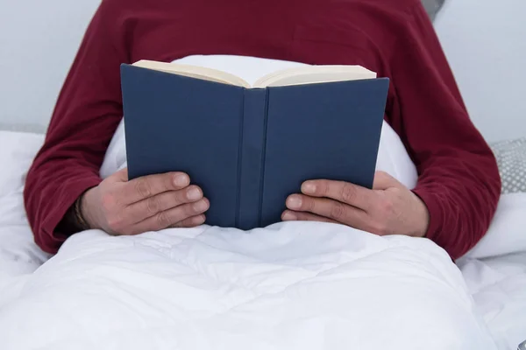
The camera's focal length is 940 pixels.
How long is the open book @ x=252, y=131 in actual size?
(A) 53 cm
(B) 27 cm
B
